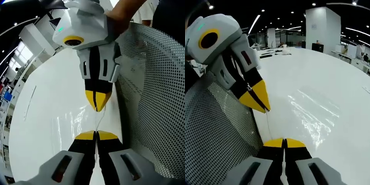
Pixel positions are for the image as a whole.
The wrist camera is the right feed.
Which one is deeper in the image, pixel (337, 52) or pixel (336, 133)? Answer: Pixel (337, 52)
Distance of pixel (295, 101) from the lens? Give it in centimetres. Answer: 25.0 centimeters
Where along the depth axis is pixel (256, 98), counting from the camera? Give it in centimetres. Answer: 13.3 centimeters
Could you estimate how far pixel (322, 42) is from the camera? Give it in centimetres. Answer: 192.5 centimeters
